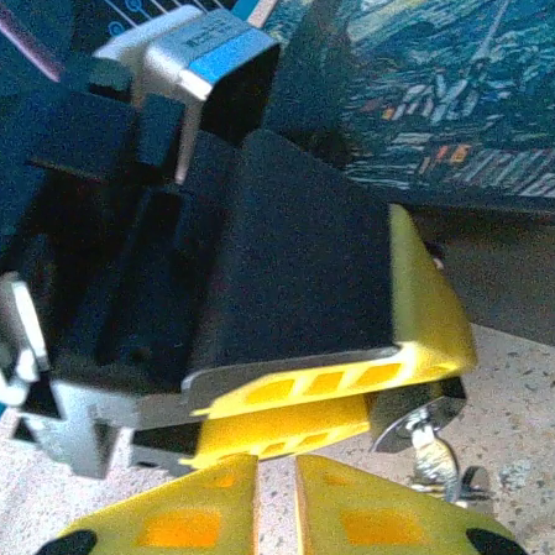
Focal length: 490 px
the silvery key at pixel column 439, row 457 lateral position vs fingertips = 39 mm to the right
the padlock at pixel column 417, row 412 separation from fingertips = 38 mm
axial distance tip to the silvery key at pixel column 439, row 457 = 18 mm
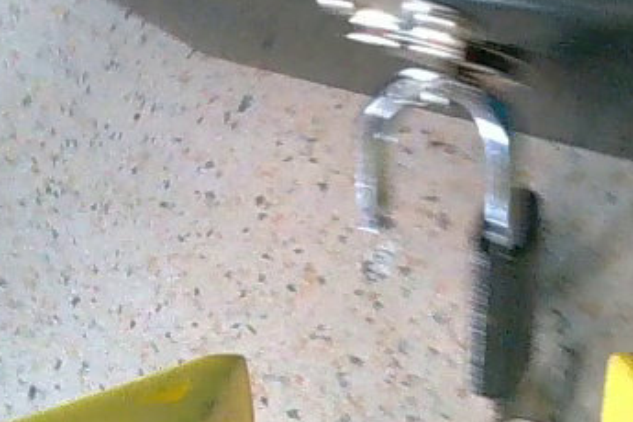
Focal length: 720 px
the shackle at pixel column 501, row 169 lateral position vs fingertips = 12 mm to the right
the padlock at pixel column 499, row 310 separation from fingertips = 34 mm
axial distance tip to the shackle at pixel column 501, row 169 = 33 mm
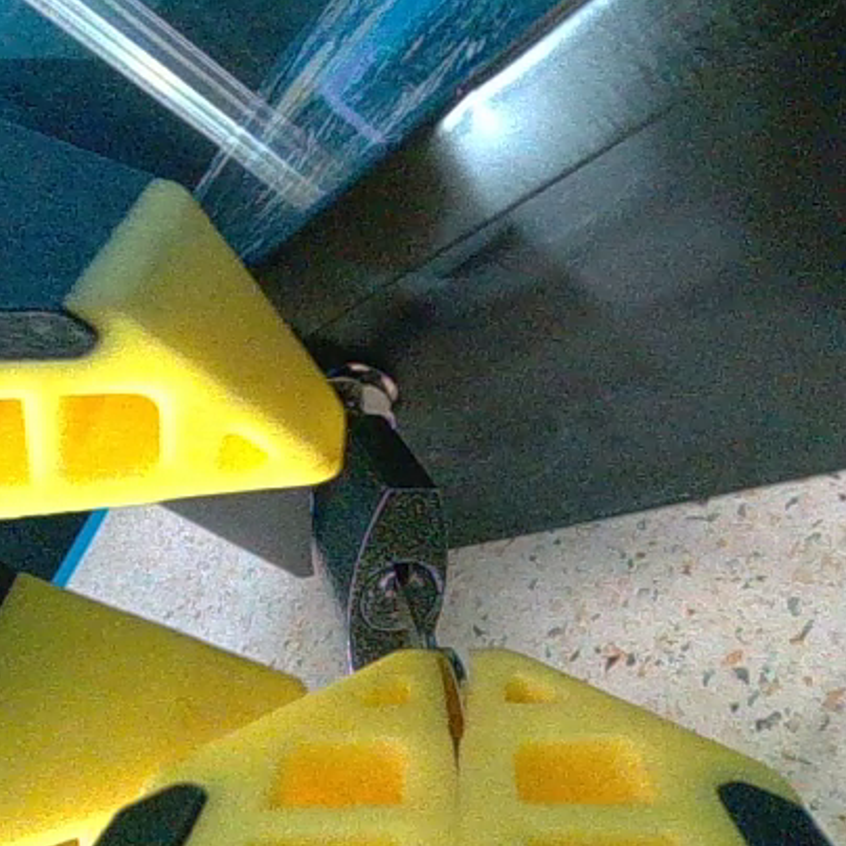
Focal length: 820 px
the key at pixel column 455, row 669 separation from fingertips = 10 mm
